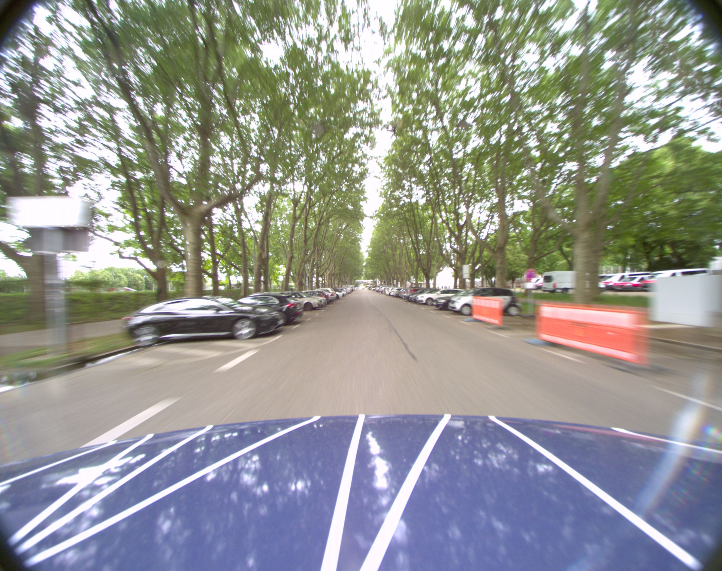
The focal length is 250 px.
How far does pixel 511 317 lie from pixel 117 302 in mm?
27341

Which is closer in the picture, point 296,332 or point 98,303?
point 296,332

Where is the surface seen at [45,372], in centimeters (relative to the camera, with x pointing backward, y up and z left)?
(-594, -198, 742)

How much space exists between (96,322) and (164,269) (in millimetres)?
6697

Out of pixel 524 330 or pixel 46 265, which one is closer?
pixel 524 330

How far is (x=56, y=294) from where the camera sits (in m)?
12.2

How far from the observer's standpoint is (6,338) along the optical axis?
9.60 metres

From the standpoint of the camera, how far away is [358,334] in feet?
28.7

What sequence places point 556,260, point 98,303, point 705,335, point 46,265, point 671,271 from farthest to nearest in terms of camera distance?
point 556,260 → point 671,271 → point 98,303 → point 46,265 → point 705,335

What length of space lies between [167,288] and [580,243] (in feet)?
85.8

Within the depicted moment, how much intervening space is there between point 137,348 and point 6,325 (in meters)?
9.34

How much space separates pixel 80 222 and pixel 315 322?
8.31m

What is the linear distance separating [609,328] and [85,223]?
1285cm

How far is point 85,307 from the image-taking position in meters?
14.8

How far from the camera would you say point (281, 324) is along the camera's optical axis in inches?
358

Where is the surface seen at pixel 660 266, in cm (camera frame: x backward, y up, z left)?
(-3177, 279, -3728)

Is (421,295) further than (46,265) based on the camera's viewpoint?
Yes

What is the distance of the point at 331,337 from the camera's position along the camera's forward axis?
28.1 feet

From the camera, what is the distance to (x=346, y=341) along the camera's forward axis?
7958mm

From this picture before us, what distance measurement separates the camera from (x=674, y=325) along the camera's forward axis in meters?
9.52

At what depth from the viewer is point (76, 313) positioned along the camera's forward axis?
613 inches

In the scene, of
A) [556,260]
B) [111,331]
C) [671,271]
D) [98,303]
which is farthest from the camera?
[556,260]

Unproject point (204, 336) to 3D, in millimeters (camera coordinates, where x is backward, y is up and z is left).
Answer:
(-8019, -1522, 4986)
